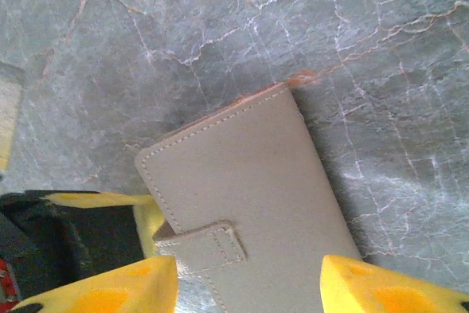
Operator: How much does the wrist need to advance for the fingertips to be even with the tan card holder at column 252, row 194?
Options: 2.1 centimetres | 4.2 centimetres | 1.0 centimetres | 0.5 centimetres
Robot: 4.2 centimetres
